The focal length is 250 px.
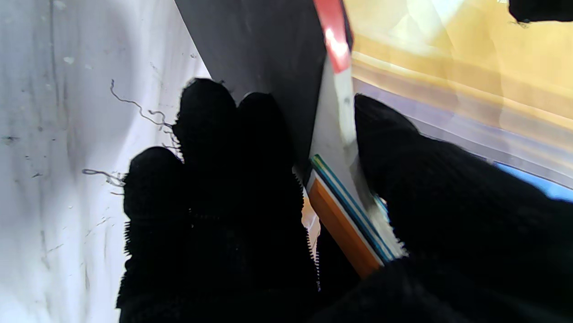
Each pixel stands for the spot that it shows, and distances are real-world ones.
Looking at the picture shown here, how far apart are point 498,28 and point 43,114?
733 mm

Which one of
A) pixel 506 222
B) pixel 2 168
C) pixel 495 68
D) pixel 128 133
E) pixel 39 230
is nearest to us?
pixel 506 222

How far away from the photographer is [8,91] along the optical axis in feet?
0.429

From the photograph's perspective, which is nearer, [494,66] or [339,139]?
[339,139]

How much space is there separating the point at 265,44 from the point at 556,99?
0.664 metres

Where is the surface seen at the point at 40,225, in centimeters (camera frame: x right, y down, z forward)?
(-17.9, 4.6, 17.6)

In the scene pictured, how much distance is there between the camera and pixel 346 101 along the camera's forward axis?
0.070 m

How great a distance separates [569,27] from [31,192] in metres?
0.847

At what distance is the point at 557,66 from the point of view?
0.480 meters

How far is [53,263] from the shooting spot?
197 mm

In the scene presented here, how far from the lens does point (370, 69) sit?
536mm

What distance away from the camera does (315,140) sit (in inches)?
3.37

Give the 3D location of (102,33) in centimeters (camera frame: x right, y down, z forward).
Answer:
(-12.7, -8.8, 16.8)

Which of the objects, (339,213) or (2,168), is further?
(2,168)

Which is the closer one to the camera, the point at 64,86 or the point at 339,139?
the point at 339,139

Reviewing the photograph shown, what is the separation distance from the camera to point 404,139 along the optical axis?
7.3cm

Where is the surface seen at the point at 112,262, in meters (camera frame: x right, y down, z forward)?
(-0.191, 0.110, 0.268)

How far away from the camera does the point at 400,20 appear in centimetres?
54.7

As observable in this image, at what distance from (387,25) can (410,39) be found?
0.060 m

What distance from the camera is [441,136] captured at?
0.501m

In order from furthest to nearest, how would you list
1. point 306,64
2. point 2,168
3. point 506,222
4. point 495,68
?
1. point 495,68
2. point 2,168
3. point 306,64
4. point 506,222

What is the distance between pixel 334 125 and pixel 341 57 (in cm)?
2.0

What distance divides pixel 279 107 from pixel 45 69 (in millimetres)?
152
